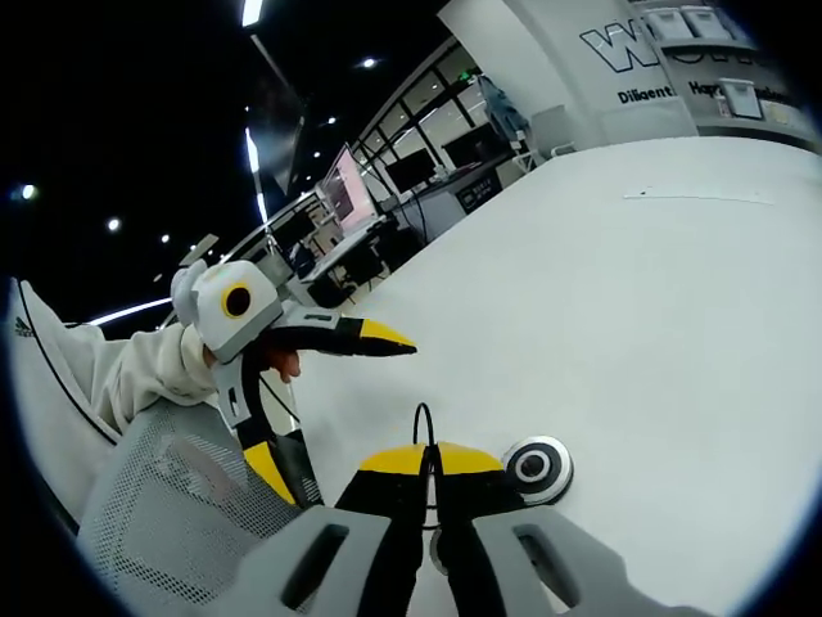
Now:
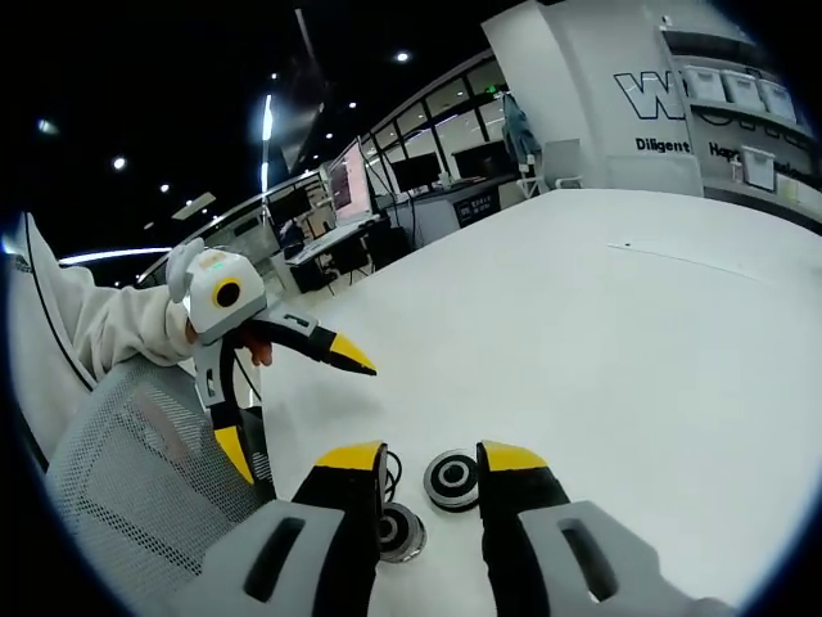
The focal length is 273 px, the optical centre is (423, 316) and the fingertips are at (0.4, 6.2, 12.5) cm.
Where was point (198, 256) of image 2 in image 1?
[202, 275]
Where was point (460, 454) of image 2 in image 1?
[534, 442]
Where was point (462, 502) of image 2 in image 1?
[547, 496]
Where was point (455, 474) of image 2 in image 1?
[534, 467]
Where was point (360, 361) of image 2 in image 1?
[395, 340]
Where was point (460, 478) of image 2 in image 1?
[541, 470]
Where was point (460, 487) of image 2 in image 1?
[542, 481]
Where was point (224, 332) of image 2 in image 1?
[242, 346]
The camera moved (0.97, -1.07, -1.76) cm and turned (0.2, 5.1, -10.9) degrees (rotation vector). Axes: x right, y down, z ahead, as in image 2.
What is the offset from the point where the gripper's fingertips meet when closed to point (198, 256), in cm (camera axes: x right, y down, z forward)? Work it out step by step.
Match in image 1: (202, 275)
Lens distortion: too large to triangulate
Depth by eye: about 17.1 cm
Right of the camera: about -19.3 cm
Down from the camera: about -5.1 cm
From the fingertips = (right, down, depth) - fingertips = (-19.3, -5.1, 17.1) - (0.4, 6.2, 12.5) = (-19.7, -11.3, 4.6) cm
Would closing now pinch that exact spot? no
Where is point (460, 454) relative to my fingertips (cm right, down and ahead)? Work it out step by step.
Match in image 1: (534, 442)
Lens distortion: too large to triangulate
Depth by eye: about 16.1 cm
Right of the camera: about 2.4 cm
Down from the camera: about 9.0 cm
From the fingertips = (right, down, depth) - fingertips = (2.4, 9.0, 16.1) - (0.4, 6.2, 12.5) = (2.0, 2.8, 3.6) cm
Would closing now pinch that exact spot? no
